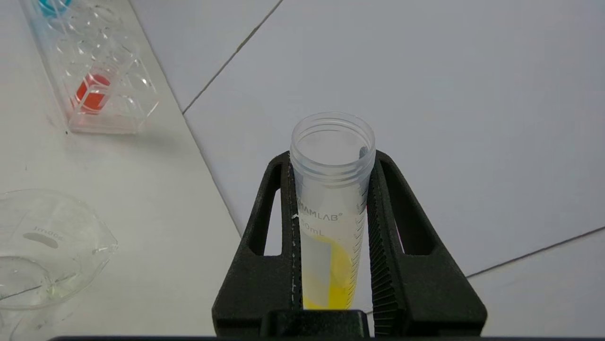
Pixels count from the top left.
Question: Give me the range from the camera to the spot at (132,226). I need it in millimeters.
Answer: 349mm.

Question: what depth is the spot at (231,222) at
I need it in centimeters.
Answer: 46.8cm.

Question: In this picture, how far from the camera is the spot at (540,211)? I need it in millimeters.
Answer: 283mm.

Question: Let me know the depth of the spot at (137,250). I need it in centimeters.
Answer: 33.9cm.

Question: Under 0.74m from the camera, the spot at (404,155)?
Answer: Yes.

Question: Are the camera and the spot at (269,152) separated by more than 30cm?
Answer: Yes.

